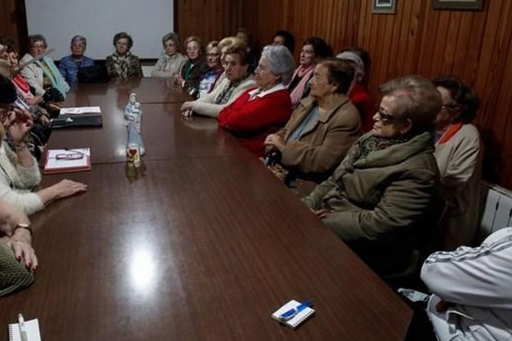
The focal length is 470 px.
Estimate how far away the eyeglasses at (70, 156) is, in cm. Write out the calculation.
Edges: (54, 156), (85, 154)
Physical size across the line of sight ≈ 14.4 cm
Size in the image = √((85 - 54)² + (156 - 154)²) = 31 px
Distance from the camera = focal length × physical size / size in the image = 470 × 14.4 / 31 = 218.3 cm
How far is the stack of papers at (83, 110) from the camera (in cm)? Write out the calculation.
Edges: (60, 111), (100, 109)
Physical size across the line of sight ≈ 28.5 cm
Size in the image = √((100 - 60)² + (111 - 109)²) = 40 px
Distance from the camera = focal length × physical size / size in the image = 470 × 28.5 / 40 = 334.9 cm
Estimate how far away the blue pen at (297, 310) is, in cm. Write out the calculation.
Edges: (278, 317), (311, 301)
Physical size across the line of sight ≈ 8.3 cm
Size in the image = √((311 - 278)² + (317 - 301)²) = 37 px
Distance from the camera = focal length × physical size / size in the image = 470 × 8.3 / 37 = 105.4 cm
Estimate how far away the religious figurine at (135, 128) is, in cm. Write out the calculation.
Edges: (135, 95), (139, 155)
Physical size across the line of sight ≈ 31.3 cm
Size in the image = √((139 - 135)² + (155 - 95)²) = 60 px
Distance from the camera = focal length × physical size / size in the image = 470 × 31.3 / 60 = 245.2 cm
